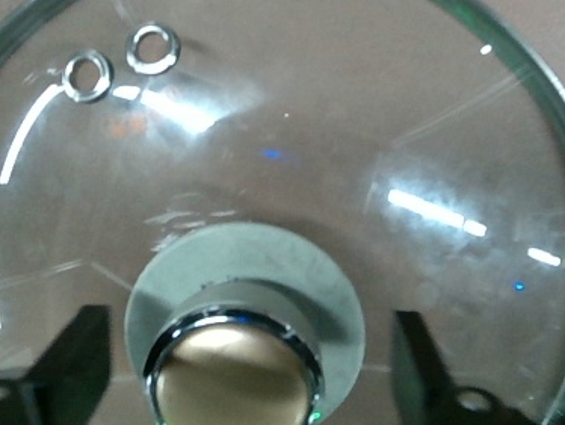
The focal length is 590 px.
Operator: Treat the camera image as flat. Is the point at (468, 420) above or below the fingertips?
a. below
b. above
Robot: a. below
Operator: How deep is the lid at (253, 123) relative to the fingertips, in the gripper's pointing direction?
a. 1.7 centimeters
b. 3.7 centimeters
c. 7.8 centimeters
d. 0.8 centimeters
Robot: b. 3.7 centimeters
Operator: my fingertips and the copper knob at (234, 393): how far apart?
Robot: 1.9 centimeters
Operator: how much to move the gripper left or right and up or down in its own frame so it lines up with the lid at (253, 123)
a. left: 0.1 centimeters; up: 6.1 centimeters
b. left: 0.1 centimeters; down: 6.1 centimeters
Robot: a. left: 0.1 centimeters; up: 6.1 centimeters
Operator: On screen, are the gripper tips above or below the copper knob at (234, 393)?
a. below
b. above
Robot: b. above
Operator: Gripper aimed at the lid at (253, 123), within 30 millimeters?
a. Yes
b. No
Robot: b. No
